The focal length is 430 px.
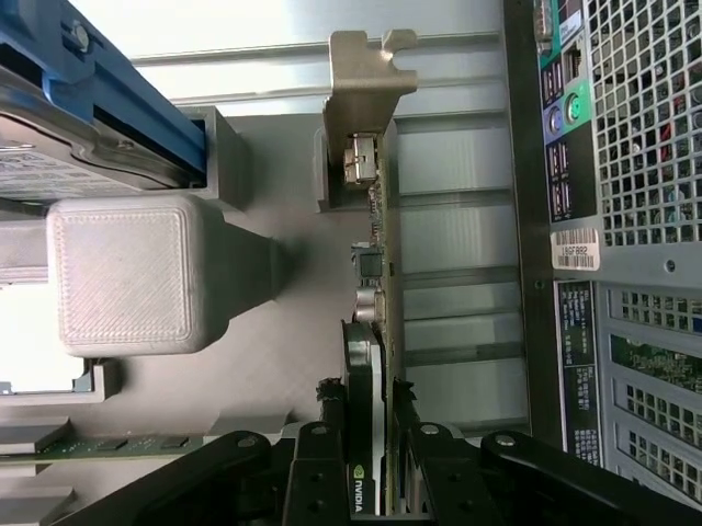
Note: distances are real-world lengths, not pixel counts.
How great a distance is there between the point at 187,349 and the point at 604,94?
0.543 ft

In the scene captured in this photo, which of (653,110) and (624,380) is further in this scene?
(624,380)

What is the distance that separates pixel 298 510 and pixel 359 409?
0.066 m

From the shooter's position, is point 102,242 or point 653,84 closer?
point 102,242

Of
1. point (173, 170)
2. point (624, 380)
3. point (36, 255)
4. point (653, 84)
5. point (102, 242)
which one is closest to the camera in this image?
point (102, 242)

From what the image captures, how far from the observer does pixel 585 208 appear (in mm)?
175

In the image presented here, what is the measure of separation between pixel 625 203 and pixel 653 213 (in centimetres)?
1.4

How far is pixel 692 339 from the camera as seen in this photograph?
149mm

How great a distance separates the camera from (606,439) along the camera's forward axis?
20.4cm

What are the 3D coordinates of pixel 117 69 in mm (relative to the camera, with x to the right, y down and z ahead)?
(-58, -49, 106)

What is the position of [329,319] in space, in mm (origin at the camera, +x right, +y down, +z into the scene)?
(-10, 26, 217)

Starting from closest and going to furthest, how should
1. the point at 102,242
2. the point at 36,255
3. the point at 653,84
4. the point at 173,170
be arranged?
the point at 102,242, the point at 653,84, the point at 173,170, the point at 36,255

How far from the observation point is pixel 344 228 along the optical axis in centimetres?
21.6

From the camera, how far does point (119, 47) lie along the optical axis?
21.8cm

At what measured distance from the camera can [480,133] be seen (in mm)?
219

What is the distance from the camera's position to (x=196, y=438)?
8.09 inches

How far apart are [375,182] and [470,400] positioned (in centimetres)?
13.8

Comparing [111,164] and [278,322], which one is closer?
[111,164]

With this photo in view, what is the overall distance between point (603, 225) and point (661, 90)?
0.051m

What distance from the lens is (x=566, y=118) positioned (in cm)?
18.2

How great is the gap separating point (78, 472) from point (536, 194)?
265 mm

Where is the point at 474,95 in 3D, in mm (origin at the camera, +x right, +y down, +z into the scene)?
(64, -88, 219)

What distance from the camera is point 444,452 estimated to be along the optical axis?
0.315 ft
